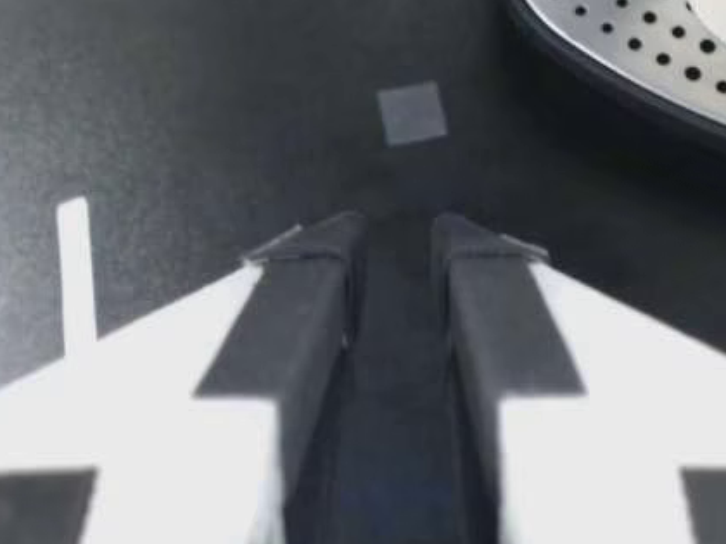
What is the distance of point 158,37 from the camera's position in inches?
14.04

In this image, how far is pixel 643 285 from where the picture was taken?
32.1 centimetres

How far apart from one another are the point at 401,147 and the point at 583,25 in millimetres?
67

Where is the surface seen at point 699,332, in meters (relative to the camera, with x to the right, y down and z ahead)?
(0.097, 0.018, 0.316)

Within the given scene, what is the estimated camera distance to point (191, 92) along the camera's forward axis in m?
0.350

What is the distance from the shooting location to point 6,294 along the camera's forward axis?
33.4cm

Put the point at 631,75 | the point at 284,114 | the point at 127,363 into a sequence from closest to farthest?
the point at 127,363
the point at 631,75
the point at 284,114

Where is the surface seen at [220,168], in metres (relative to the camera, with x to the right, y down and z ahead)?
(-0.044, -0.032, 0.341)

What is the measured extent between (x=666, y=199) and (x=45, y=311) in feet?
0.619

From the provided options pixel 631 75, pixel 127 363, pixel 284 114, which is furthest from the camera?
pixel 284 114

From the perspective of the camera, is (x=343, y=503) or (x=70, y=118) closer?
(x=343, y=503)

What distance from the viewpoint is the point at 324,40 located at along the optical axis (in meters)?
0.352

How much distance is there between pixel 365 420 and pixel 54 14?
16.9cm

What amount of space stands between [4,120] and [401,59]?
0.419 feet

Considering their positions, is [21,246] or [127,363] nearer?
[127,363]

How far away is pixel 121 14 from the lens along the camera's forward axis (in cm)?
36.0

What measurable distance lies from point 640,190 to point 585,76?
0.040 m

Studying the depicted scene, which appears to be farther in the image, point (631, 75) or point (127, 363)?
point (631, 75)

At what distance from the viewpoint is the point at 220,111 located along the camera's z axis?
1.139 feet

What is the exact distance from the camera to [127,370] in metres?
0.078

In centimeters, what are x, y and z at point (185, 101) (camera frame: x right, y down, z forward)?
(-5.6, -5.4, 34.9)

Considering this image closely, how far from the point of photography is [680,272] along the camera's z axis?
1.054 feet

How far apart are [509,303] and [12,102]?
0.297 meters
